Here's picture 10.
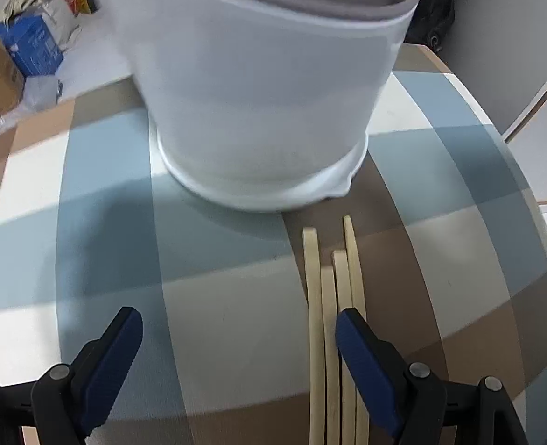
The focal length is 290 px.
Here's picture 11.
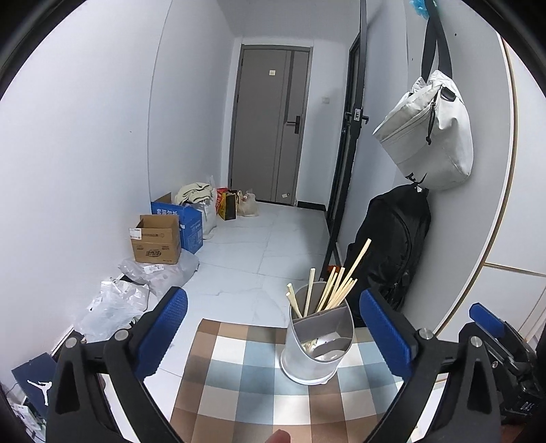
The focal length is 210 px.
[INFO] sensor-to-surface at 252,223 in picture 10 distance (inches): 5.5
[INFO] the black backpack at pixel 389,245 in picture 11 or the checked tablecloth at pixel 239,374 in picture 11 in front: checked tablecloth
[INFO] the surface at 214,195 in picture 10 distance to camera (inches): 5.1
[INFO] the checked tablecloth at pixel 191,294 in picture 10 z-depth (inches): 4.9
